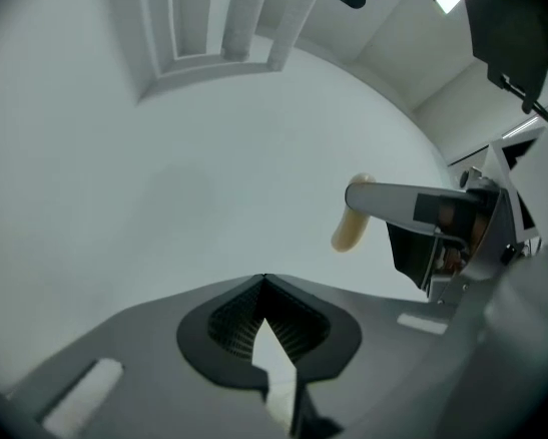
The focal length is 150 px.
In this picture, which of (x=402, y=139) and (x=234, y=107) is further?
(x=402, y=139)

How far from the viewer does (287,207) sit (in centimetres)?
43.5

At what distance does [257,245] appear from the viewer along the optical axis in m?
0.389

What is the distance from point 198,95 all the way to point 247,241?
54.9 cm

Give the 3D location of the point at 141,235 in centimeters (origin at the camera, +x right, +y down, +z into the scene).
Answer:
(-32.3, 4.6, 30.0)

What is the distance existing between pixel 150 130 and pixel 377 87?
2513 mm

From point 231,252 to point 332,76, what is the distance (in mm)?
1219

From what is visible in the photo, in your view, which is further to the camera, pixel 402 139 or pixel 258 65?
pixel 402 139

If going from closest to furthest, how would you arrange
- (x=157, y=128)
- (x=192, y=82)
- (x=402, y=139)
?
(x=157, y=128) → (x=192, y=82) → (x=402, y=139)

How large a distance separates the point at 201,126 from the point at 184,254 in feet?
1.260

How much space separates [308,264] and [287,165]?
0.308m

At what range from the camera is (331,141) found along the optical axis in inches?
22.01

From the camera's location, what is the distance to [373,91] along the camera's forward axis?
925mm

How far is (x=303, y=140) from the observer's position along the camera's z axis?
51.0 centimetres

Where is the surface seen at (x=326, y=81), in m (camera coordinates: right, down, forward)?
(0.331, -0.837, 0.685)

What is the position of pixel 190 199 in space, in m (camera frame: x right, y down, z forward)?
(-0.213, -0.047, 0.354)

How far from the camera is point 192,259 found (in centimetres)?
33.3

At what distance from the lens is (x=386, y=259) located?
537 mm

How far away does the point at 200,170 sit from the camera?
37.5 cm

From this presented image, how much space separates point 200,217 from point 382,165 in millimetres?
844

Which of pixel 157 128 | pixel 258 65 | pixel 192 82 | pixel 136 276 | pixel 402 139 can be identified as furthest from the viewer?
pixel 402 139

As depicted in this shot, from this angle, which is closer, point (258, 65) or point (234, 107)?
point (234, 107)

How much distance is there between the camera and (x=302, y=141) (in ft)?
1.663
